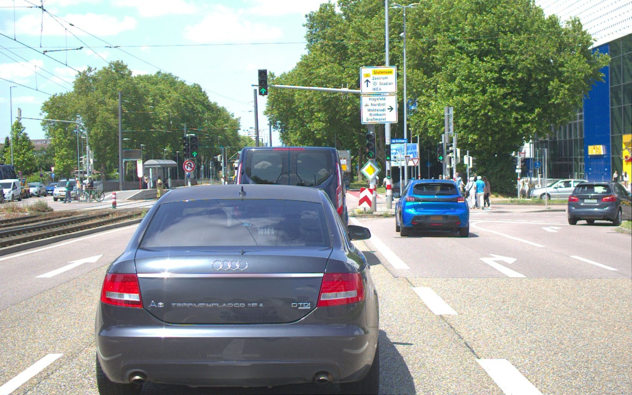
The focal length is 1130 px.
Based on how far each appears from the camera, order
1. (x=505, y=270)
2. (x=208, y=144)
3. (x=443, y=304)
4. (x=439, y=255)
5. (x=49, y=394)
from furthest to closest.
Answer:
1. (x=208, y=144)
2. (x=439, y=255)
3. (x=505, y=270)
4. (x=443, y=304)
5. (x=49, y=394)

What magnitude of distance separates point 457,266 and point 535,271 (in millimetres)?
1428

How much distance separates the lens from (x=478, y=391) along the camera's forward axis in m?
7.86

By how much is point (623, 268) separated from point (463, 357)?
33.0 ft

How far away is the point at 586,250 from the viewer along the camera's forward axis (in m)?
23.1

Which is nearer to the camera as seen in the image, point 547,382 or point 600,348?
point 547,382

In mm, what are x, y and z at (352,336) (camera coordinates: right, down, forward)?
(221, 825, 6567)

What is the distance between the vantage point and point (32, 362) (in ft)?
29.6

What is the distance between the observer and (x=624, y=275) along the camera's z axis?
56.9 ft

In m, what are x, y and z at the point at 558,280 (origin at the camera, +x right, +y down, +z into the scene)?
(3.54, 1.26, 16.31)

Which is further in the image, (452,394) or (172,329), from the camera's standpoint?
(452,394)

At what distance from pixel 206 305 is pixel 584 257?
1537 cm

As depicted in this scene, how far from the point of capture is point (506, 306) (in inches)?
520

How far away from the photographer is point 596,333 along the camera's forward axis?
1089 cm

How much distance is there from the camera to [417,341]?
10221mm

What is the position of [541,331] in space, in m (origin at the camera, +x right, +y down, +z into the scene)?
(2.21, 1.34, 10.96)

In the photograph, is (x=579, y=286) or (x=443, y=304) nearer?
(x=443, y=304)

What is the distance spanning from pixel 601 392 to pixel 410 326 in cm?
360

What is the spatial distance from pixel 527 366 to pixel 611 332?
2.24 metres

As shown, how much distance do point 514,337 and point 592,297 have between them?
3953 millimetres

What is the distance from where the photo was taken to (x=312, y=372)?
6.53 m

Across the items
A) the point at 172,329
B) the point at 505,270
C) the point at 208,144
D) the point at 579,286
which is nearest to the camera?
the point at 172,329

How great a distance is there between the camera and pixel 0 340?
1039 centimetres
